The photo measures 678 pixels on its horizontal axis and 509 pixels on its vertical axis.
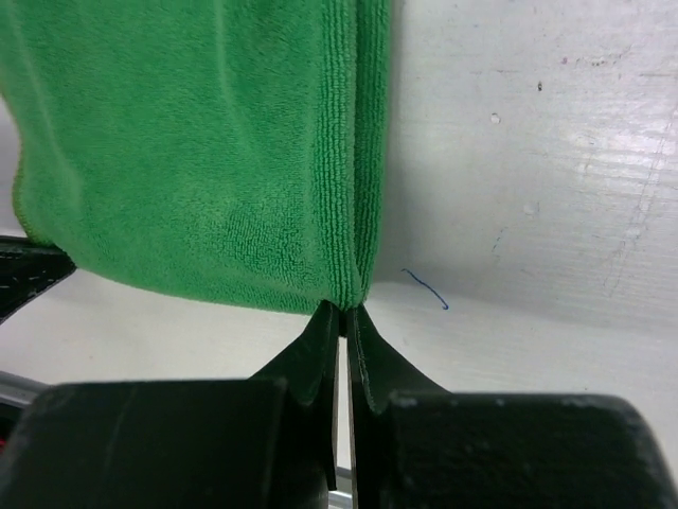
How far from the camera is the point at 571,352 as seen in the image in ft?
0.503

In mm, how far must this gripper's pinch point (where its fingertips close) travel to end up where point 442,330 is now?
44

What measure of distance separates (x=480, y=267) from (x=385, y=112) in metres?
0.063

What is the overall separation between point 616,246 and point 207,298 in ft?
0.495

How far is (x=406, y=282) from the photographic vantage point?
0.161 m

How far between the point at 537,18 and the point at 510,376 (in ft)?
0.416

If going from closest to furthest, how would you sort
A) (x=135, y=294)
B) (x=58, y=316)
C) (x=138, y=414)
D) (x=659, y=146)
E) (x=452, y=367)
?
1. (x=138, y=414)
2. (x=659, y=146)
3. (x=452, y=367)
4. (x=135, y=294)
5. (x=58, y=316)

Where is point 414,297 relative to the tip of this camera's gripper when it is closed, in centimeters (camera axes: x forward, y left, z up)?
(1.4, -2.8, 0.4)

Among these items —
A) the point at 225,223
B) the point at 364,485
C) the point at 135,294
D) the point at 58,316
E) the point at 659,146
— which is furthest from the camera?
the point at 58,316

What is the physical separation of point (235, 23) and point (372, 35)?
42 millimetres

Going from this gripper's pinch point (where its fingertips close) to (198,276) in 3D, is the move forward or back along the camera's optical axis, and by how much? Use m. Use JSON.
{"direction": "forward", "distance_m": 0.019}

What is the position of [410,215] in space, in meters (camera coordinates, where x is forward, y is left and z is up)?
(0.146, -0.022, 0.016)

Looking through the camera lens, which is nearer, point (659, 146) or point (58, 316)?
point (659, 146)

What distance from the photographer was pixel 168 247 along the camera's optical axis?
0.552 ft

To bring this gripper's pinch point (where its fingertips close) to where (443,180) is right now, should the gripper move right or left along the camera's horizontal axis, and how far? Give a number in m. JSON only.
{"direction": "right", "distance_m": 0.033}

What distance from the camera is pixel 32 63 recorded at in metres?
0.157

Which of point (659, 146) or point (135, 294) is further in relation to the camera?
point (135, 294)

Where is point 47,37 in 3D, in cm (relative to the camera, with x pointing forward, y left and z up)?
(15.1, 11.0, 8.2)

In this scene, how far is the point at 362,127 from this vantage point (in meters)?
0.131

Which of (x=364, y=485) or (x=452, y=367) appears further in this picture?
(x=452, y=367)

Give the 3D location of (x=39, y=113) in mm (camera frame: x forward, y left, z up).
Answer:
(168, 126, 60)

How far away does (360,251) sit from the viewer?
145 mm

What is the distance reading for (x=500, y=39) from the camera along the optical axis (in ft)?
0.365

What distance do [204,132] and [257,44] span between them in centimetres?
3.7

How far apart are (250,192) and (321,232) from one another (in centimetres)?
3.2

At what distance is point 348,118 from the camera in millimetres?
126

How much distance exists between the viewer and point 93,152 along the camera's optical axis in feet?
0.544
